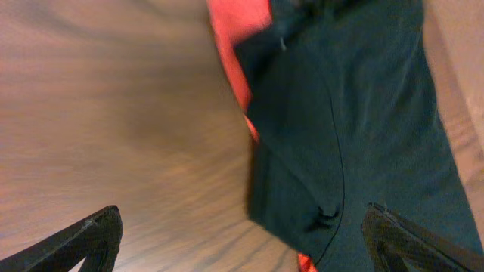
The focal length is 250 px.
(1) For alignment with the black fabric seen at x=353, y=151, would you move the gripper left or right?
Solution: right
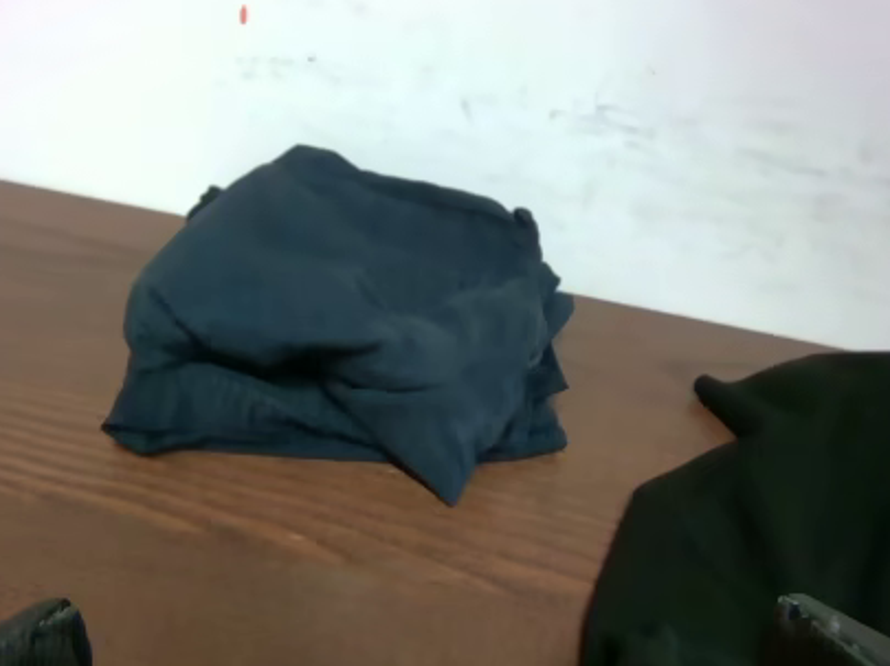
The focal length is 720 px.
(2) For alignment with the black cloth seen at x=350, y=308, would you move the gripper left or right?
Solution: left
